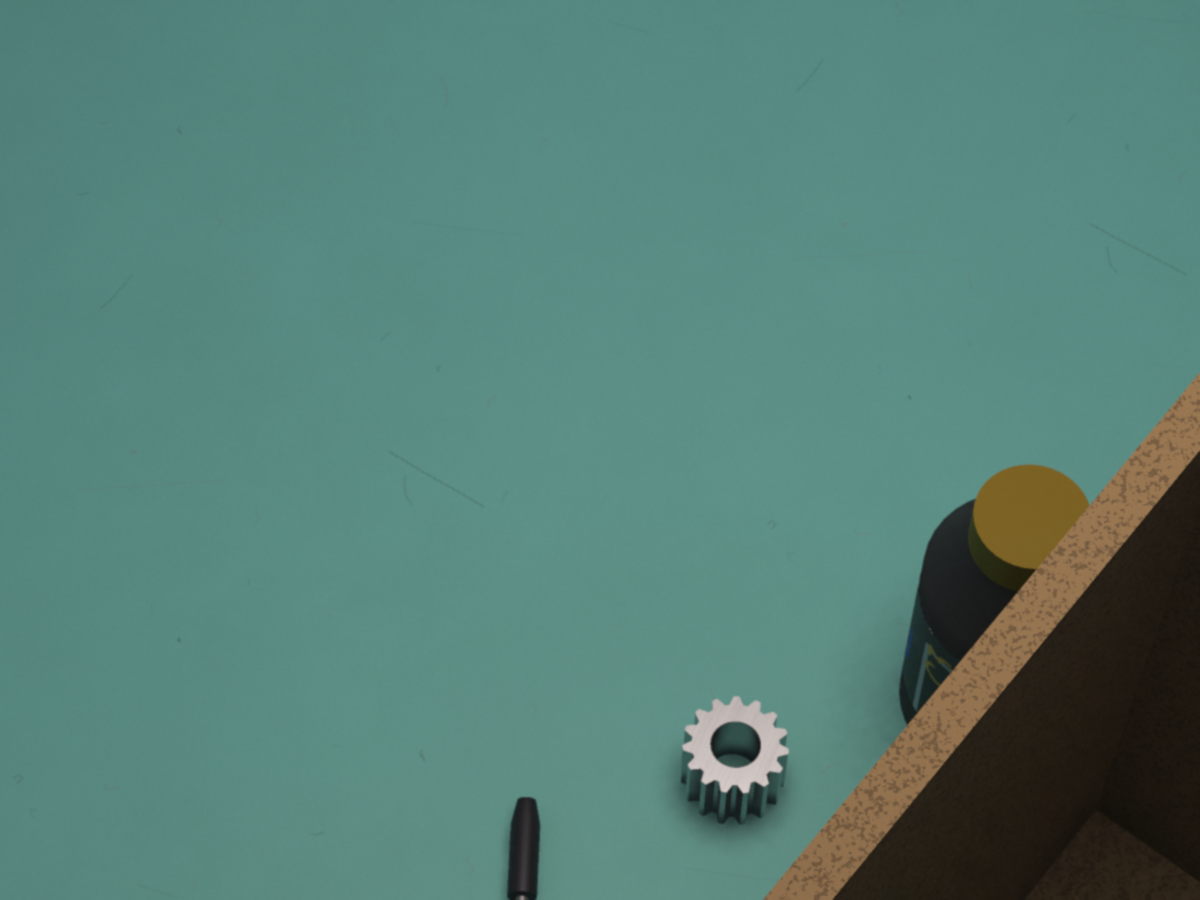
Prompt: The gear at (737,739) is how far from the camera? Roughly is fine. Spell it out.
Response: ninety-two centimetres

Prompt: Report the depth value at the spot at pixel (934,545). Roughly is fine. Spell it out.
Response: eighty-seven centimetres

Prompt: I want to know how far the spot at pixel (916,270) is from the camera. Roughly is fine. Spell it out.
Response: one hundred one centimetres

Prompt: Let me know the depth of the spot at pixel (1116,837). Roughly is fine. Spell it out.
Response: ninety-one centimetres

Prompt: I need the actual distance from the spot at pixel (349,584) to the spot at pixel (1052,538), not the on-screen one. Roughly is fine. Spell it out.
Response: twenty-two centimetres

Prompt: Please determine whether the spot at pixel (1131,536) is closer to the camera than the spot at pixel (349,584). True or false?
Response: true

